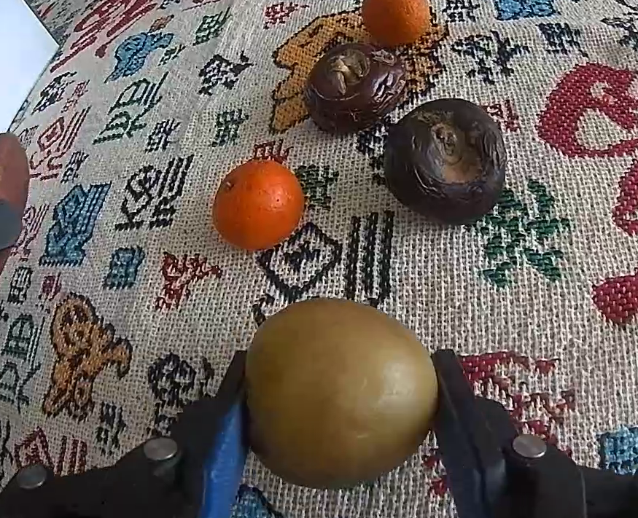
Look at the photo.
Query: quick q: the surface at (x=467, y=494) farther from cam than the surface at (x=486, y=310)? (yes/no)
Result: no
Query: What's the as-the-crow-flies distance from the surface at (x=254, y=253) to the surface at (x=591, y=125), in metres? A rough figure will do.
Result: approx. 0.14 m
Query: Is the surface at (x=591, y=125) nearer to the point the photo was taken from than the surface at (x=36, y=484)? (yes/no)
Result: no
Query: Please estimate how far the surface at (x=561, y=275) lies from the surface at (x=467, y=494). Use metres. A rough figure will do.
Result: approx. 0.08 m
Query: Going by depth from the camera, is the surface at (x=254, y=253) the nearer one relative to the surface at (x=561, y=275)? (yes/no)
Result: no
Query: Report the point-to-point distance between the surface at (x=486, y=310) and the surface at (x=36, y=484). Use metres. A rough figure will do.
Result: approx. 0.13 m
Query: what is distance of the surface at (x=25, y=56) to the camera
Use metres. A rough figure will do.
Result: approx. 0.32 m
